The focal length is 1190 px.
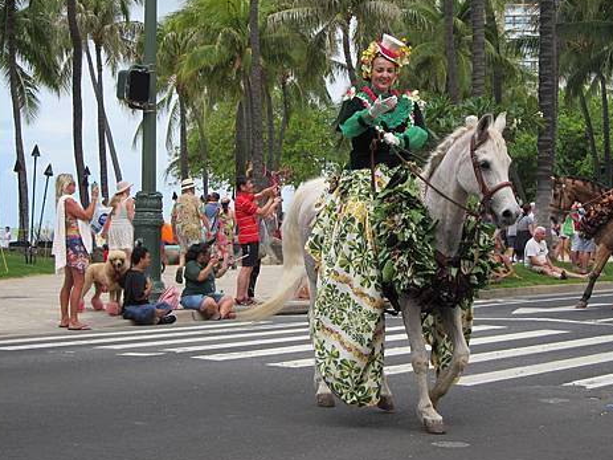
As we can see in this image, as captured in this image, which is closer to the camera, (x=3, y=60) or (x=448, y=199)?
(x=448, y=199)

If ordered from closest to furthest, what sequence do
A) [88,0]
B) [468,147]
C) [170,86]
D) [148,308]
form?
[468,147] < [148,308] < [88,0] < [170,86]

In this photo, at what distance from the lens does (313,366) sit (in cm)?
1146

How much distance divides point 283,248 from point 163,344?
343 centimetres

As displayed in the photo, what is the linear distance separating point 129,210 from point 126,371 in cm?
771

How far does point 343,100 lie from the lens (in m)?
8.86

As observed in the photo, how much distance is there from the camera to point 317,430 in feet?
27.0

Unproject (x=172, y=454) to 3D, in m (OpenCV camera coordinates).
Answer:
(-0.82, 1.37, 7.34)

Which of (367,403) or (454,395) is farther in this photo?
(454,395)

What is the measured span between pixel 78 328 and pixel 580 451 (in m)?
9.32

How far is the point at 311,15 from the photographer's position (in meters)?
46.6

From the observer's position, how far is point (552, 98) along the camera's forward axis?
30.6 metres

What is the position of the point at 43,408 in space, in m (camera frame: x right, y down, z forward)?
(-1.96, 1.33, 8.95)

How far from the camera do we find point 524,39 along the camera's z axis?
54114 mm

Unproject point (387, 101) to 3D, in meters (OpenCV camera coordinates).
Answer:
(0.56, -0.89, 8.24)

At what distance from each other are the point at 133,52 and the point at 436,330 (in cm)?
5553

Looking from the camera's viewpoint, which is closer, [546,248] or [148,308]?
[148,308]

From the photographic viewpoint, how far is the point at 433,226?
26.9ft

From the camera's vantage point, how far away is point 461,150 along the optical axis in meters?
8.13

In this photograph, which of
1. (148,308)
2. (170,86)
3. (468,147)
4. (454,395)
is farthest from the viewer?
(170,86)

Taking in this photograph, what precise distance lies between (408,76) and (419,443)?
161ft

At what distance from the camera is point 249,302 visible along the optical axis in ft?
63.3

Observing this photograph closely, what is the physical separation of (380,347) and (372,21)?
3950cm
